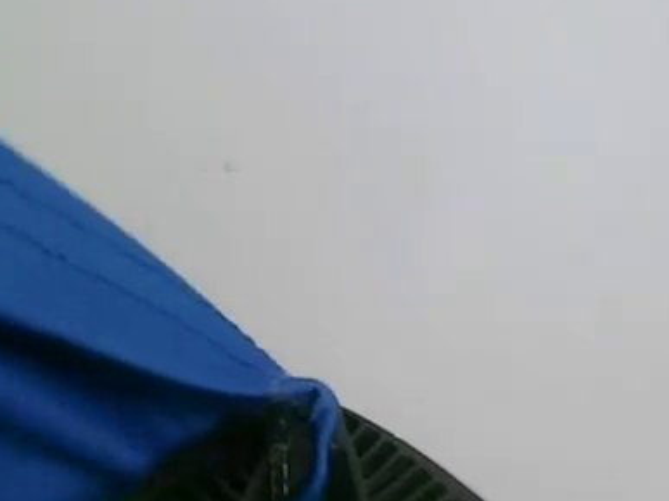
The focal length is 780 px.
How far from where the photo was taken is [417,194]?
0.314 metres

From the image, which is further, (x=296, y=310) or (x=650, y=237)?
(x=296, y=310)

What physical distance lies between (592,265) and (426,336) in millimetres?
73

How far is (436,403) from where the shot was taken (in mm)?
331

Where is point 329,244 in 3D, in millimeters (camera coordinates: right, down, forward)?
(-2, -3, 326)

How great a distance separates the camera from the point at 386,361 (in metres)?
0.330

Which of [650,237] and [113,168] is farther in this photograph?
[113,168]

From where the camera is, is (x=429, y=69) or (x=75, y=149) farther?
(x=75, y=149)

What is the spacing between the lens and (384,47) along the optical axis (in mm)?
305

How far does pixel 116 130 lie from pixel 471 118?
14.9 cm

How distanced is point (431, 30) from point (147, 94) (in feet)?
0.391

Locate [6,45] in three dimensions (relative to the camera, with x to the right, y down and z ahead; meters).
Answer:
(-0.135, -0.084, 0.330)

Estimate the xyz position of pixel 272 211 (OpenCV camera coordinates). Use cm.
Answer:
(-2.6, -1.6, 33.0)

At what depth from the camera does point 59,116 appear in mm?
339

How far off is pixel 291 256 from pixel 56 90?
121 mm

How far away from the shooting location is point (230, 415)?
0.122 metres

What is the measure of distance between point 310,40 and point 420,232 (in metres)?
0.088

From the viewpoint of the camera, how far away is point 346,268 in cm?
32.6

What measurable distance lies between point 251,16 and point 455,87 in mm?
84

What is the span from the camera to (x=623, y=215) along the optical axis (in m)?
0.303

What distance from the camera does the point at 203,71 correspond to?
320 millimetres
